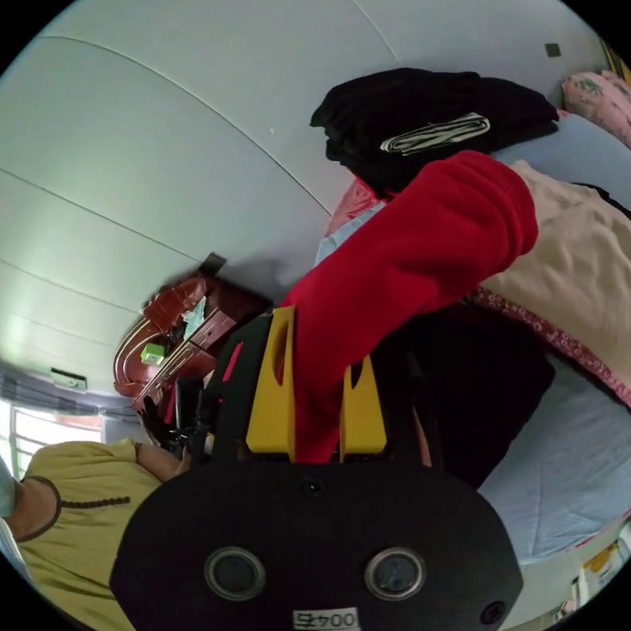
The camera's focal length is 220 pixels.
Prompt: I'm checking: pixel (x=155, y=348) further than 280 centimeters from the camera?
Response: No

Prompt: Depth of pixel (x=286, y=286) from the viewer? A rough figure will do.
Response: 119 centimeters

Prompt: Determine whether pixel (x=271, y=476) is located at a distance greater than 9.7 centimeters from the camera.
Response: No

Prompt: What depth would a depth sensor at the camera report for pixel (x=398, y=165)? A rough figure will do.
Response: 41 centimeters

